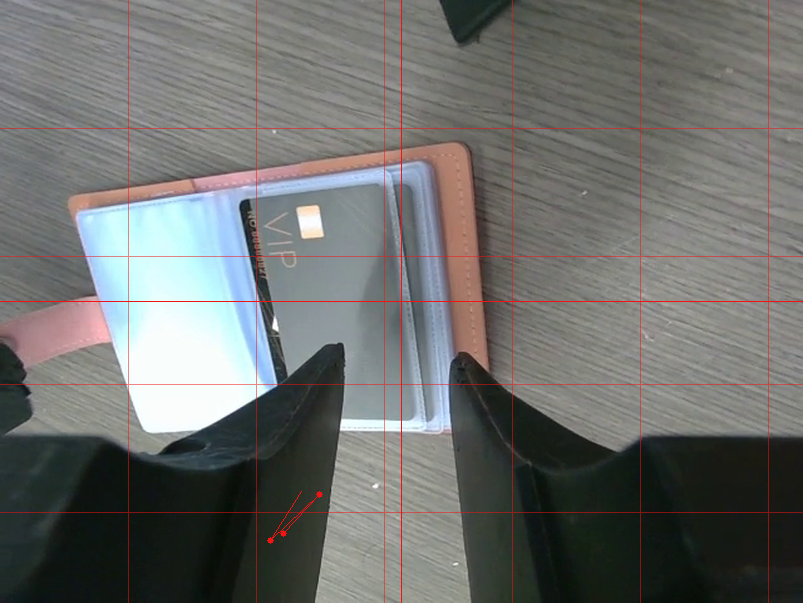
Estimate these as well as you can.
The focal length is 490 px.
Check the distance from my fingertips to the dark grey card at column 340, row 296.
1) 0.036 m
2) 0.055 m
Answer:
1)
